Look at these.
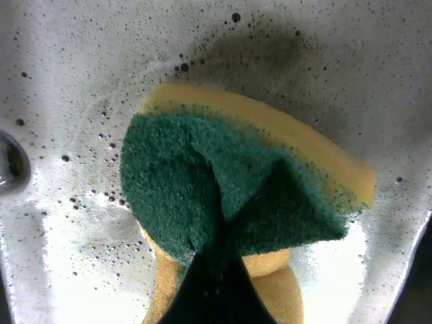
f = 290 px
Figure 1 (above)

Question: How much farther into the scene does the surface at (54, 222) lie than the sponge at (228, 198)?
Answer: 1.2 inches.

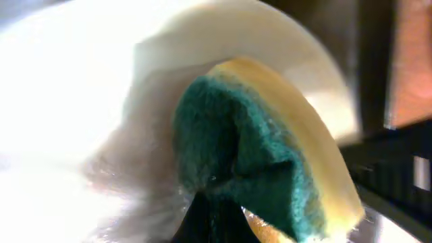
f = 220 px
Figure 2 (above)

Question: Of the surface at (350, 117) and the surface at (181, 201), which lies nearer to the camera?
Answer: The surface at (181, 201).

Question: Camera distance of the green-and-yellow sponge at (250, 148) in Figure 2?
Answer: 3.2 inches.

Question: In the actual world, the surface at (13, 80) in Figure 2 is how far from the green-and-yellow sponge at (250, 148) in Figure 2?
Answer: 3.2 inches.

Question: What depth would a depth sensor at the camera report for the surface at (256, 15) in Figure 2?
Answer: 3.8 inches.

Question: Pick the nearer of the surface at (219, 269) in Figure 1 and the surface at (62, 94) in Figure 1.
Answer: The surface at (219, 269) in Figure 1.

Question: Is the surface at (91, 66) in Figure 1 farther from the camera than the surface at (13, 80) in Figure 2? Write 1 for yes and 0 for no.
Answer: 1

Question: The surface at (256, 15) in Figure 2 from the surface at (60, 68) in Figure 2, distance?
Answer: 3.1 inches.

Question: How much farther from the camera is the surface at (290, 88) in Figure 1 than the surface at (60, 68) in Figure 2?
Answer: 1.1 inches.

